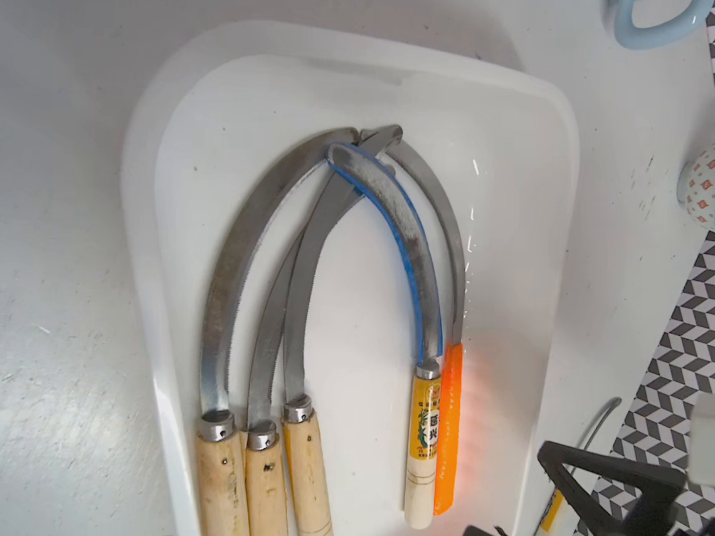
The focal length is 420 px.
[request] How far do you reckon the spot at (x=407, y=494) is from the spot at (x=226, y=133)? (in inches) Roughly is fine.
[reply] Roughly 11 inches
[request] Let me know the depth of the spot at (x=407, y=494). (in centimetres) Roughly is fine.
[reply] Roughly 33 centimetres
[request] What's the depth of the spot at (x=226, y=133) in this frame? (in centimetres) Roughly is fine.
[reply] Roughly 21 centimetres
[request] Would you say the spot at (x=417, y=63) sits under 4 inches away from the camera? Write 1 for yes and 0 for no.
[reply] 0
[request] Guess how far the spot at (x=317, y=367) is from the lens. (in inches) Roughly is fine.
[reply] Roughly 11 inches
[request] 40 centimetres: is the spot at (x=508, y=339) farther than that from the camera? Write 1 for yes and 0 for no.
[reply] 0
